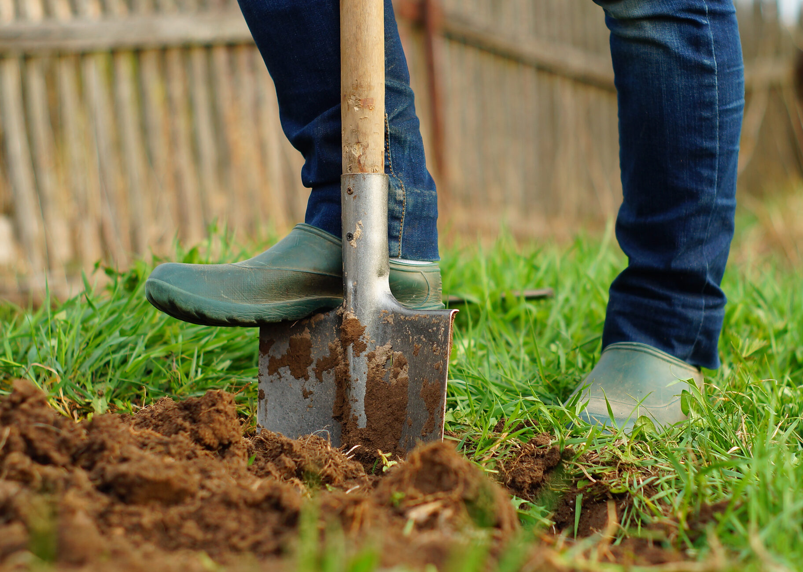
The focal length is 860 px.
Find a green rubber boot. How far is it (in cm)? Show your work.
Position in the image: (278, 284)
Edges: (145, 291), (439, 272)
Size in the image = √((439 - 145)² + (291 - 272)²) = 295 px
Physical size ≈ 29.0 cm
Distance from the camera = focal length · physical size / size in the image = 860 · 29.0 / 295 = 84.5 cm
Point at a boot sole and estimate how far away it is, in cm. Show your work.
Position in the image: (230, 309)
Edges: (149, 301), (341, 303)
Size in the image = √((341 - 149)² + (303 - 301)²) = 192 px
Physical size ≈ 18.2 cm
Distance from the camera = focal length · physical size / size in the image = 860 · 18.2 / 192 = 81.5 cm
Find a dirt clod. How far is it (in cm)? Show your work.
Position in the image: (529, 467)
Edges: (510, 490), (550, 440)
Size in the image = √((550 - 510)² + (490 - 440)²) = 64 px
Physical size ≈ 5.7 cm
Distance from the camera = focal length · physical size / size in the image = 860 · 5.7 / 64 = 76.6 cm
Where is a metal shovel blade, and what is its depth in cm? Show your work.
Position in the image: (359, 349)
Edges: (349, 446), (381, 176)
Size in the image = √((381 - 349)² + (446 - 176)²) = 272 px
Physical size ≈ 26.2 cm
Distance from the camera = focal length · physical size / size in the image = 860 · 26.2 / 272 = 82.8 cm
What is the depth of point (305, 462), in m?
0.72
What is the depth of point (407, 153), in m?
0.88
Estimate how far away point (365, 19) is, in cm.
81.0
